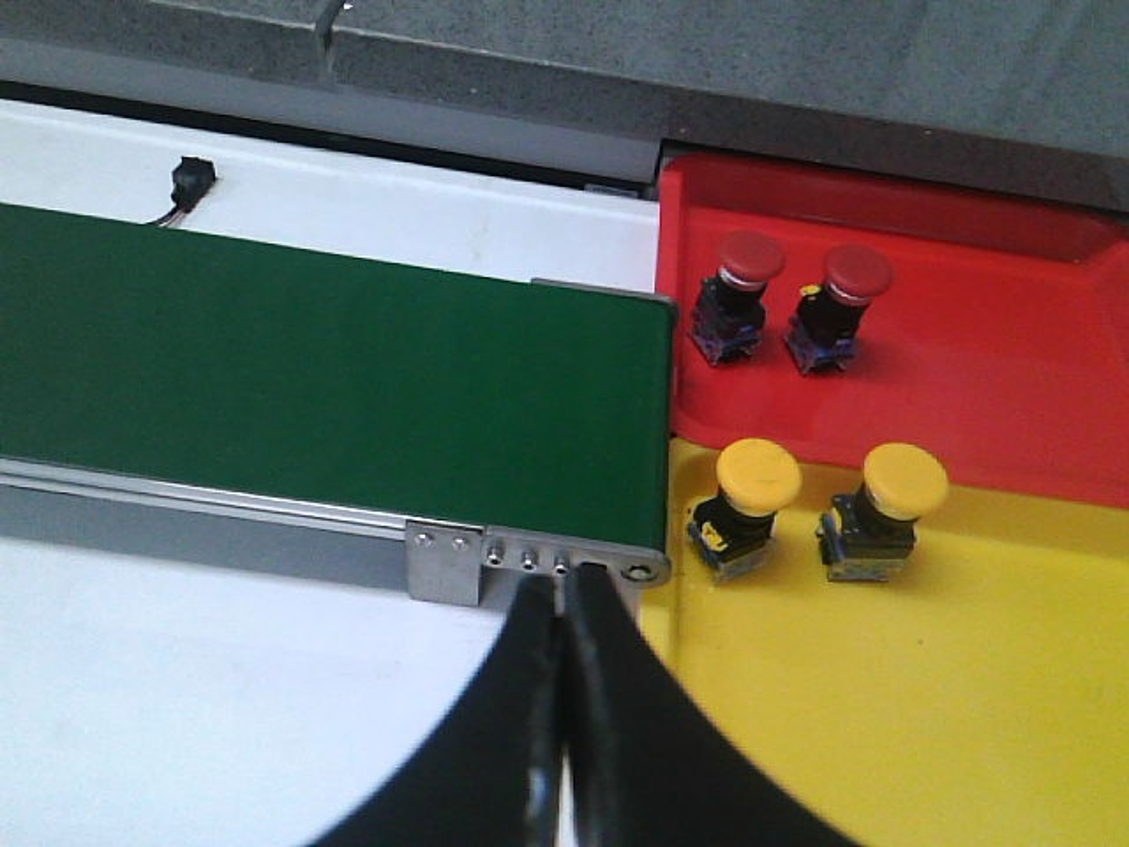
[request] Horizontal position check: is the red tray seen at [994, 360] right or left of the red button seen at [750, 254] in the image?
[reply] Right
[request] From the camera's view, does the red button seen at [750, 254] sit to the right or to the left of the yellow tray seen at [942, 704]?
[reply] Left
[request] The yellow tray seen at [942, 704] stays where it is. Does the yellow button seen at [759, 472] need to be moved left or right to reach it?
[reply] Right
